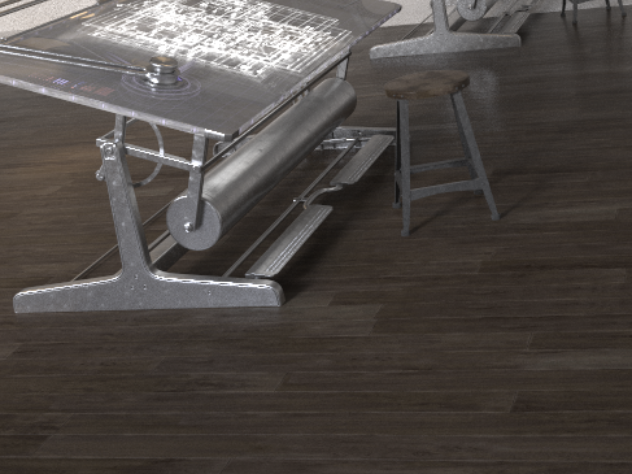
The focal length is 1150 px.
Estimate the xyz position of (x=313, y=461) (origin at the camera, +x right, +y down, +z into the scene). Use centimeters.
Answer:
(0, 54, 283)

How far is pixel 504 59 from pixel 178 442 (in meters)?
4.22

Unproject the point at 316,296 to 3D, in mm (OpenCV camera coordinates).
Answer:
(3, 192, 3788)

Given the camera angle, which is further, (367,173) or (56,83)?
(367,173)

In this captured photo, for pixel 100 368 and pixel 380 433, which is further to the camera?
pixel 100 368

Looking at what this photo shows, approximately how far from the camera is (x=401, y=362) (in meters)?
3.24

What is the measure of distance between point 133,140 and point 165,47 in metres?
2.16

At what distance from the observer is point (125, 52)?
3.97 meters

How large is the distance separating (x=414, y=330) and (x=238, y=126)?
0.81 meters

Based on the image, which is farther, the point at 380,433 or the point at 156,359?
the point at 156,359

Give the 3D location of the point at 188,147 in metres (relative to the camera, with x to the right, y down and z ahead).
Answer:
(-0.64, -0.46, 5.88)

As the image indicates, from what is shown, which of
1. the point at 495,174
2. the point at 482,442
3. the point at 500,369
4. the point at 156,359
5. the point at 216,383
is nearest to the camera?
the point at 482,442

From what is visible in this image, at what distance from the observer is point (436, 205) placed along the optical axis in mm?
4431

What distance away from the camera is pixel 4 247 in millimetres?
4825

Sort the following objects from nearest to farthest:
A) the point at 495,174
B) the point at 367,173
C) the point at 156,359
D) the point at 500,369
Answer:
the point at 500,369 < the point at 156,359 < the point at 495,174 < the point at 367,173

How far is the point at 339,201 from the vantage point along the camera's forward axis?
4.67 meters

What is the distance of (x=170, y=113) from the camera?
3.51 m

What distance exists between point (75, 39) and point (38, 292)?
872 mm

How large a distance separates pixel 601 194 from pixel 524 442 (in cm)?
173

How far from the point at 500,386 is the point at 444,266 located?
0.87 meters

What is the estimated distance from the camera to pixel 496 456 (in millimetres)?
2705

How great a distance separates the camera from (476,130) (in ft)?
17.5

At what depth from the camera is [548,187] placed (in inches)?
174
